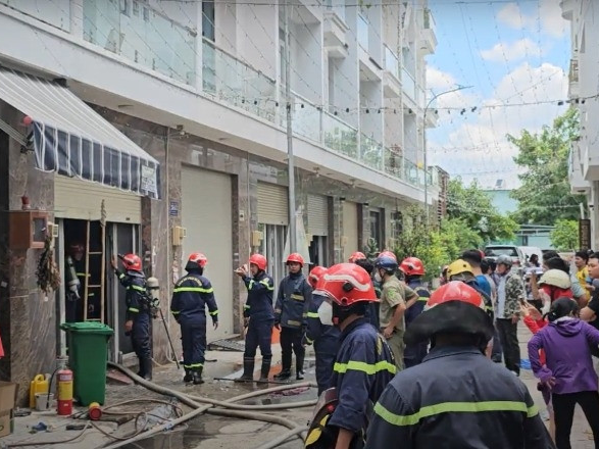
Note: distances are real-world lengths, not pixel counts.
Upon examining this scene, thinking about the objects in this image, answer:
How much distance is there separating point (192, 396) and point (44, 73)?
14.3 ft

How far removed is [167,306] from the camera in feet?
42.2

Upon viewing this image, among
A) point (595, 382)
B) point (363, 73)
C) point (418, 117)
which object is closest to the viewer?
point (595, 382)

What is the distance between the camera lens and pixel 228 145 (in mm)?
15198

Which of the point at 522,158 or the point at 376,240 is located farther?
the point at 522,158

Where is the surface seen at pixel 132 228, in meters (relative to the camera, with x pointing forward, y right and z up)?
(12.22, -2.73, -0.06)

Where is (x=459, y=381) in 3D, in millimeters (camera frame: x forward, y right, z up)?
(2587, 556, -543)

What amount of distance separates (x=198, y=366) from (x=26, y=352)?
2.59 meters

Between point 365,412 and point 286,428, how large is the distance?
14.6 feet

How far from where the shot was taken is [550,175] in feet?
173

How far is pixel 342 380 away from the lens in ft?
12.6

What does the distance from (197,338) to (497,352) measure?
14.4 feet

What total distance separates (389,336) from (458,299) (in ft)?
17.9

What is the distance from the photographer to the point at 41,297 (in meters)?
9.25

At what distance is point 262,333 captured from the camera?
36.8ft

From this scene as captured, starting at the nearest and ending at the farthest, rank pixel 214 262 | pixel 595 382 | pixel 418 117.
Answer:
pixel 595 382
pixel 214 262
pixel 418 117

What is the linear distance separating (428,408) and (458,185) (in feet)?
161

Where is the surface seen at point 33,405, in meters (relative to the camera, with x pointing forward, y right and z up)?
(8.85, -3.14, -2.13)

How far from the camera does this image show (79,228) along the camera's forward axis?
35.5 ft

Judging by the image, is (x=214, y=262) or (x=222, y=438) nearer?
(x=222, y=438)

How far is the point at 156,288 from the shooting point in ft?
35.6

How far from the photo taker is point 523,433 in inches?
107

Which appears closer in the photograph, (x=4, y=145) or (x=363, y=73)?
(x=4, y=145)
